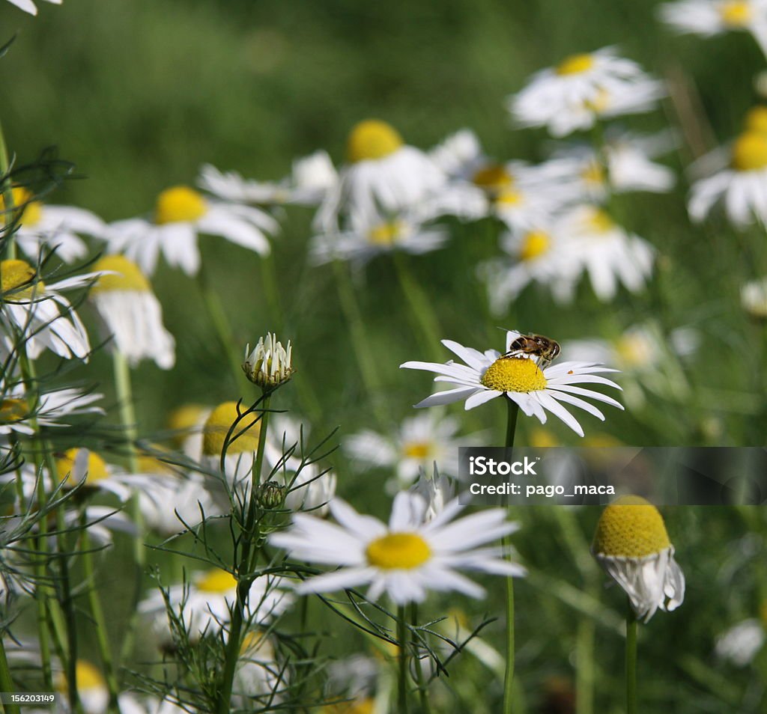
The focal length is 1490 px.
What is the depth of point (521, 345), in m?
0.279
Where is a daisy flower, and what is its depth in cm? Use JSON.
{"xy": [401, 549], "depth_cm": 23.8}
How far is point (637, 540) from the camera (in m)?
0.260
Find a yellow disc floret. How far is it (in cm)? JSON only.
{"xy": [631, 529], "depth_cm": 26.0}
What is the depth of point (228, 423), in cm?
28.5
